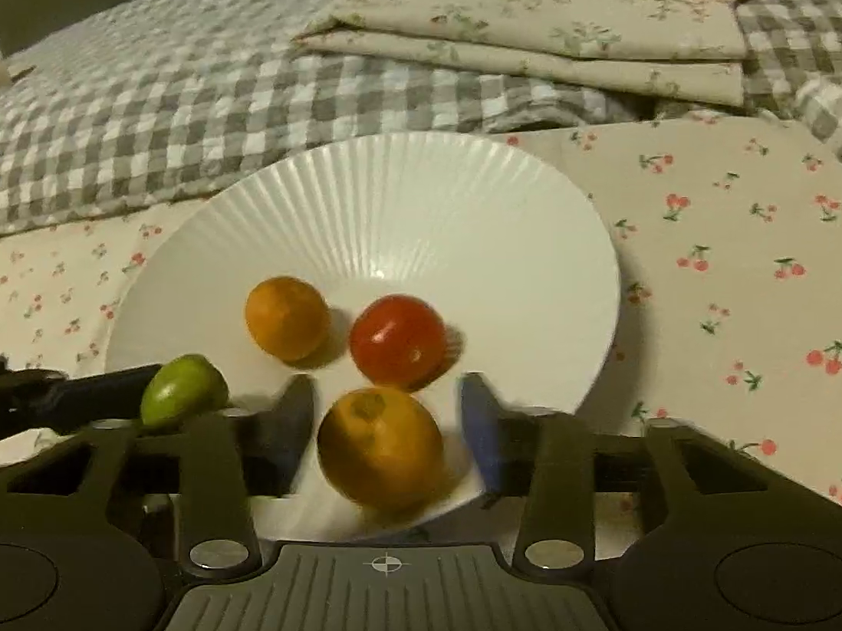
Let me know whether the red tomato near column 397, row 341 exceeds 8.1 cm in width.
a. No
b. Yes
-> a. No
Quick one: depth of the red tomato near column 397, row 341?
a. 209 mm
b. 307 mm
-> a. 209 mm
